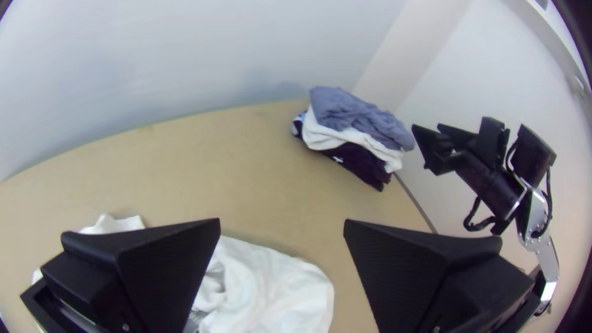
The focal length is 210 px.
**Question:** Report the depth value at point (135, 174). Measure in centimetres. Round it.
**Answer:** Somewhere near 36 cm.

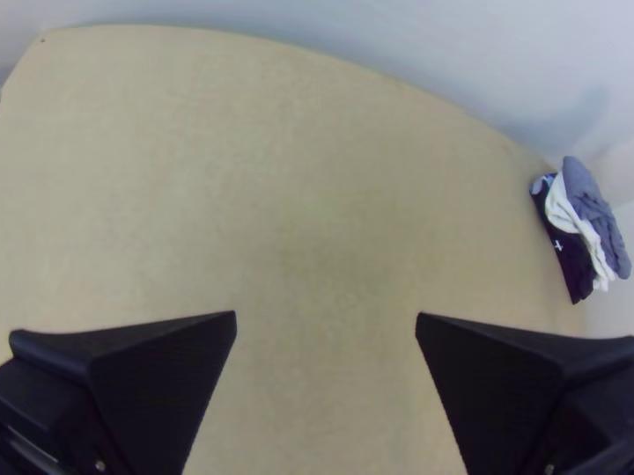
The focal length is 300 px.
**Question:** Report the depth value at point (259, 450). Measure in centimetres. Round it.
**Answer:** Somewhere near 23 cm.

